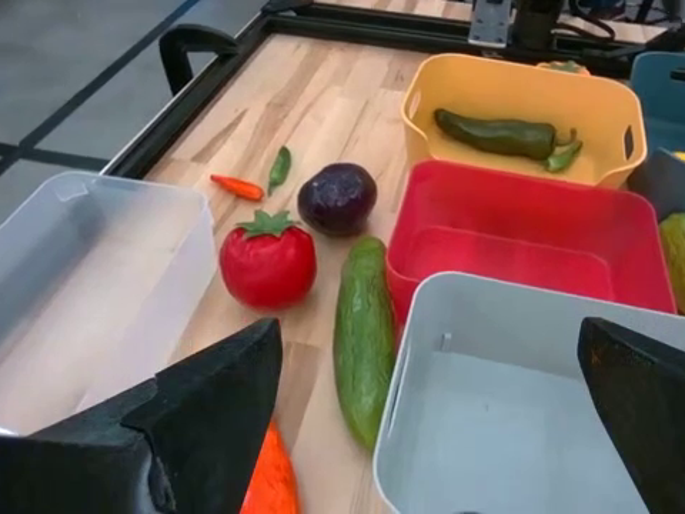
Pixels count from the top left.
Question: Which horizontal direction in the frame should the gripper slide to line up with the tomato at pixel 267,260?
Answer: left

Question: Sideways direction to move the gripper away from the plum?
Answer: right

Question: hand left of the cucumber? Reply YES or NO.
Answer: NO

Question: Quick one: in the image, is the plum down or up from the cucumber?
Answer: up

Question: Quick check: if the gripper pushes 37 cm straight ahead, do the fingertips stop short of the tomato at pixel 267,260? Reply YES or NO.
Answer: NO

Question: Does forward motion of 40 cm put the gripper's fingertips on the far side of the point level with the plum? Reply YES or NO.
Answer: YES

